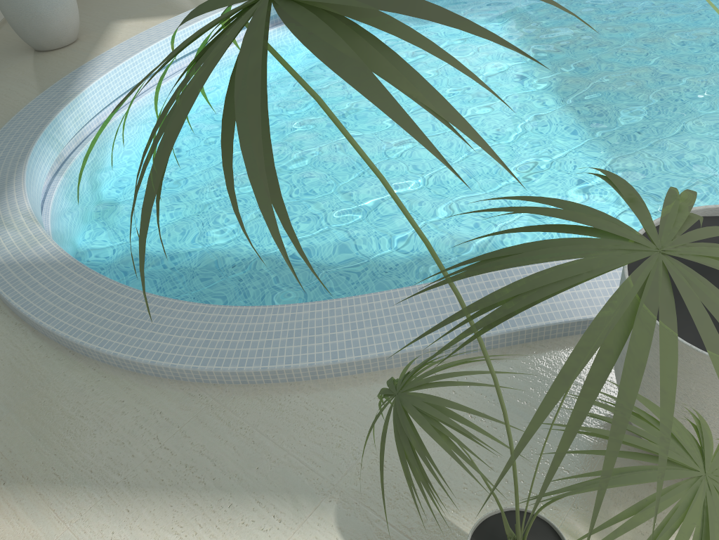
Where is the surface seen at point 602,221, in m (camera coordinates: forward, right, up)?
(0.67, 0.26, 0.05)

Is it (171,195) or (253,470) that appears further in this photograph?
(171,195)

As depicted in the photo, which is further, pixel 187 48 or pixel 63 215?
pixel 187 48

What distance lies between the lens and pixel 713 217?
186 cm

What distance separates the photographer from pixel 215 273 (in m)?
3.33

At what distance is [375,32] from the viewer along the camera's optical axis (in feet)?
18.8

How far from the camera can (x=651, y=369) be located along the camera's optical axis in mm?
1627

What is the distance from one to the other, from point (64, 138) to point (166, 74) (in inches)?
56.1

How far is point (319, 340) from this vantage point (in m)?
2.41

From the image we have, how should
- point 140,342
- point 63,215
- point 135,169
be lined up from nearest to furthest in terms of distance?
point 140,342, point 63,215, point 135,169

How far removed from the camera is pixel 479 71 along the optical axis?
4.84 meters

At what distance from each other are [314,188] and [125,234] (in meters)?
1.16

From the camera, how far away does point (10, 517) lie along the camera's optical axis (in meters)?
2.08

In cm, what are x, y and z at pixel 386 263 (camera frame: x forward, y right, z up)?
(323, 14, 3)

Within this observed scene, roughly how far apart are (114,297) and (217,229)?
0.99m

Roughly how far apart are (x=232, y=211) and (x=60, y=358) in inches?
57.0

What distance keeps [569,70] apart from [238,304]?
10.3 ft

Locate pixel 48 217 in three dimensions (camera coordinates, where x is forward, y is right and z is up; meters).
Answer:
(3.95, -1.98, 0.33)

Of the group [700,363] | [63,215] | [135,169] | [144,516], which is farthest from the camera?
[135,169]

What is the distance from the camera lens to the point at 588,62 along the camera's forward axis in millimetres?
4726

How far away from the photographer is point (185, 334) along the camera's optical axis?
2.52m

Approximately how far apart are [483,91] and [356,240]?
1.89 metres

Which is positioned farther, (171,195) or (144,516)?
(171,195)
